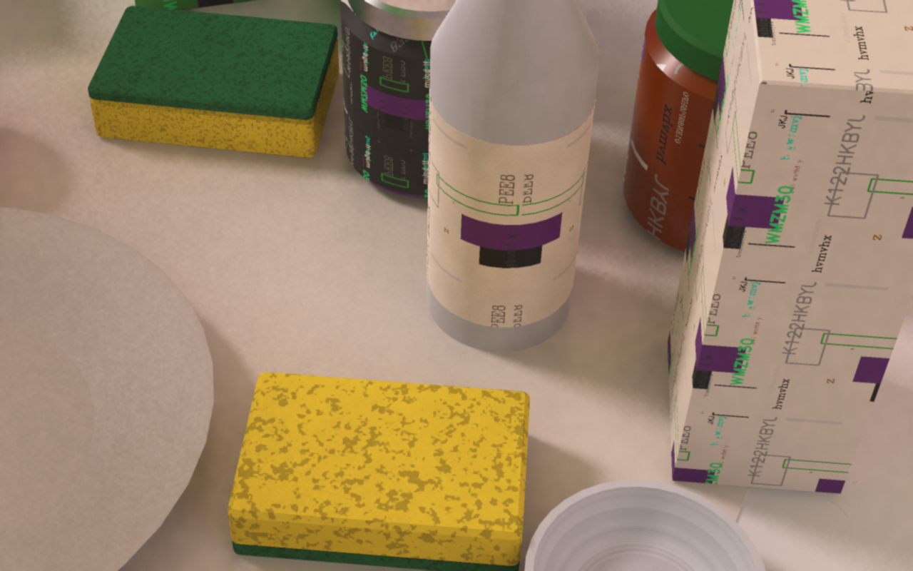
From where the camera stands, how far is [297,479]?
51.3 centimetres

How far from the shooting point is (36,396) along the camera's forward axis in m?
0.565

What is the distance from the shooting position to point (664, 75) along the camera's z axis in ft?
1.902

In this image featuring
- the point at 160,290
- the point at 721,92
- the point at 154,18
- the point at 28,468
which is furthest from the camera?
the point at 154,18

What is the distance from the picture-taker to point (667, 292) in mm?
619

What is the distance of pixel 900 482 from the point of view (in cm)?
55.2

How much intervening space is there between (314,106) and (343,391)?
0.167 metres

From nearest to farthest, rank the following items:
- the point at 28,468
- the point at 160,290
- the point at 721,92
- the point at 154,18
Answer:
the point at 721,92
the point at 28,468
the point at 160,290
the point at 154,18

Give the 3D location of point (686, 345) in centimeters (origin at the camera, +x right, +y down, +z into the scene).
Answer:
(8.5, 2.2, 53.5)

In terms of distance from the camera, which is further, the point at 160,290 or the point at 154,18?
the point at 154,18

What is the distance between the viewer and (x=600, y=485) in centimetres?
52.1

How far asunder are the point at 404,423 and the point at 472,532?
0.053 meters

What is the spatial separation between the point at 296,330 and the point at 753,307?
20.4 cm

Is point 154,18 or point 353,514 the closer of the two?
point 353,514

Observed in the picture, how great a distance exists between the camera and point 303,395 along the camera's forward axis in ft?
1.772

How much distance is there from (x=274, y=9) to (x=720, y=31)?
0.278 m

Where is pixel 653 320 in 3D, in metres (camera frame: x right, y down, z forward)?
(0.083, 0.015, 0.607)

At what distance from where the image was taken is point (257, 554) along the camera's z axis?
0.519 m

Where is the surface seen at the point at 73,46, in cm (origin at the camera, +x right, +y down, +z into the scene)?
(-19.3, -12.0, 72.9)

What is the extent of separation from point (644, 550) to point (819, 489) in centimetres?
7.6

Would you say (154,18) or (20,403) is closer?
(20,403)

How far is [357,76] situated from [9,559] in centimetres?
24.4

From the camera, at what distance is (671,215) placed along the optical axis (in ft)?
2.030
